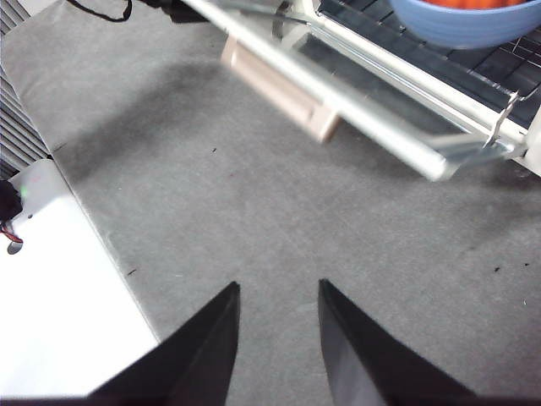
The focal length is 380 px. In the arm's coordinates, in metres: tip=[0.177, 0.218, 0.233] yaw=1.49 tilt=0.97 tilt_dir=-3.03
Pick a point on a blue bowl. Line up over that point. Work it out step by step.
Blue bowl: pixel (456, 25)
Spot straight below the gripper: (345, 384)
Offset right in the image ≈ 0.106 m
Offset up in the image ≈ 0.198 m
Image right, in the arm's axes = (cos(yaw), sin(yaw)) = (cos(1.49), sin(1.49)) = (0.081, 0.997)
Image up, in the arm's axes = (-sin(yaw), cos(yaw)) = (-0.997, 0.081)
Move = offset right · image right + offset up · image up = 0.106 · (0.081, 0.997) + 0.198 · (-0.997, 0.081) = (-0.189, 0.122) m
New position = tip + move = (0.177, 0.218) + (-0.189, 0.122) = (-0.012, 0.340) m
Distance to move = √((-0.189)² + 0.122²) = 0.225 m
Lined up before moving (within 0.02 m)? 0.225 ≥ 0.02, so no
